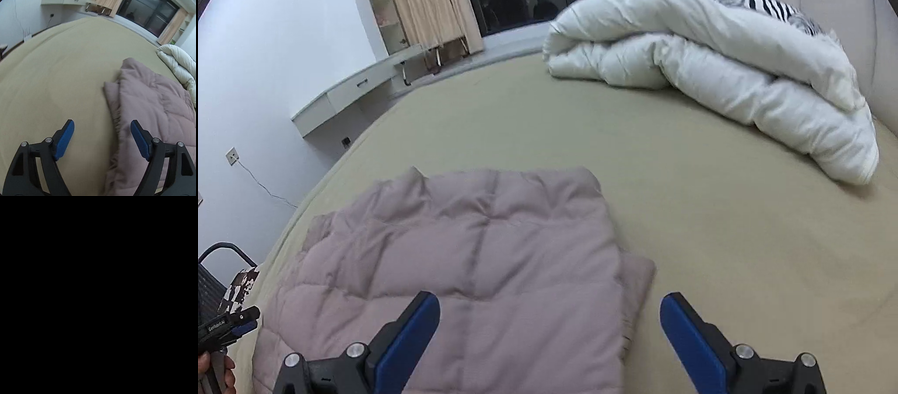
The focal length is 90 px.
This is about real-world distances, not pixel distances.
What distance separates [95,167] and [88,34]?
0.36 metres

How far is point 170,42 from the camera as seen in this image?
5.481ft

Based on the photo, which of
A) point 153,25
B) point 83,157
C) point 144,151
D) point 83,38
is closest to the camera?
point 144,151

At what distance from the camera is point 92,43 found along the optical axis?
233mm

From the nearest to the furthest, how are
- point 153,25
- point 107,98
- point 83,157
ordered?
point 83,157 < point 107,98 < point 153,25

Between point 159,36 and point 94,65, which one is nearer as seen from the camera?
point 94,65

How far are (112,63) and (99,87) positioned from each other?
0.287 ft

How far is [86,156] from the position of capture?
3.55 inches

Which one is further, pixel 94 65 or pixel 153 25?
pixel 153 25

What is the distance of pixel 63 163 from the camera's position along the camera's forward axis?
80 mm

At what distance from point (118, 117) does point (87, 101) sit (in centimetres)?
4.8

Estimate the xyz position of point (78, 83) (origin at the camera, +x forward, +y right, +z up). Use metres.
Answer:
(0.140, -0.031, 0.022)

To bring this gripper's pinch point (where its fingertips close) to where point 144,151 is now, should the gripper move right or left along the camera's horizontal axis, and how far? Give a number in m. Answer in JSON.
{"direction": "right", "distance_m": 0.031}

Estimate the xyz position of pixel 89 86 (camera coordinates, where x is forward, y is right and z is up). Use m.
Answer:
(0.144, -0.013, 0.018)

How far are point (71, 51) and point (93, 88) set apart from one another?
11.3 cm

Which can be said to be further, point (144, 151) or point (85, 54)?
point (85, 54)

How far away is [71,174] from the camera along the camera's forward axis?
0.07 metres

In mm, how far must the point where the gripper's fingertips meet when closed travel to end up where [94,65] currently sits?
110

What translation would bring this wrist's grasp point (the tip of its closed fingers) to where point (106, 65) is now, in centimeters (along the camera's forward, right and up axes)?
(5.9, 0.9, 10.3)

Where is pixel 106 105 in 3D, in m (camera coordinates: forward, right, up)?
(0.138, 0.012, -0.011)

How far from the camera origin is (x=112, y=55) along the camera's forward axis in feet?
0.74

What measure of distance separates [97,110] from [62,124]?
5.2cm

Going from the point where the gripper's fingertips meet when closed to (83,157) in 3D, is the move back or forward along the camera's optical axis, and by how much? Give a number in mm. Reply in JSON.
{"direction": "back", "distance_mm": 41}

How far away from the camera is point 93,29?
329mm

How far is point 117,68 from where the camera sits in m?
0.20

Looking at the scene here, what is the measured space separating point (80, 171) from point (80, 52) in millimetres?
215

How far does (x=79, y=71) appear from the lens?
0.15 meters
